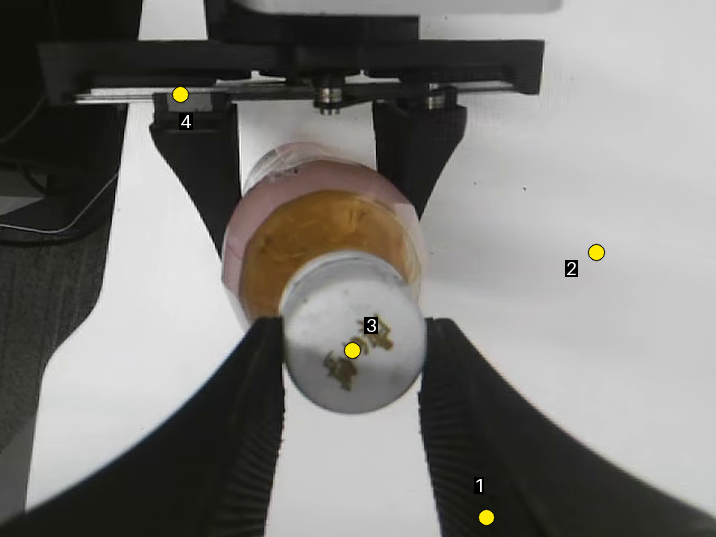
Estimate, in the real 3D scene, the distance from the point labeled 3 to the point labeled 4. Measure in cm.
Approximately 10cm.

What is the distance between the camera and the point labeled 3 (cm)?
Depth: 10cm.

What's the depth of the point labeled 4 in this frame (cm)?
I'd estimate 16cm.

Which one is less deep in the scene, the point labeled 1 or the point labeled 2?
The point labeled 1, I think.

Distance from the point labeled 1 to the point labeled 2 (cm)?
My estimate is 30cm.

